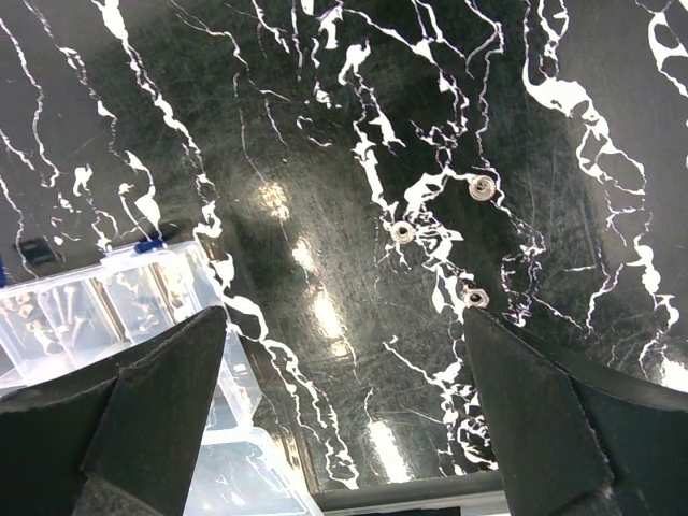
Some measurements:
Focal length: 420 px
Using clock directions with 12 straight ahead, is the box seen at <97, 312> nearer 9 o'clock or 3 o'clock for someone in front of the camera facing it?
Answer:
3 o'clock
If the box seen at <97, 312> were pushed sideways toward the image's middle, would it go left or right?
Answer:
right
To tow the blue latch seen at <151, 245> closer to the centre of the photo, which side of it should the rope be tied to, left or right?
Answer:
right
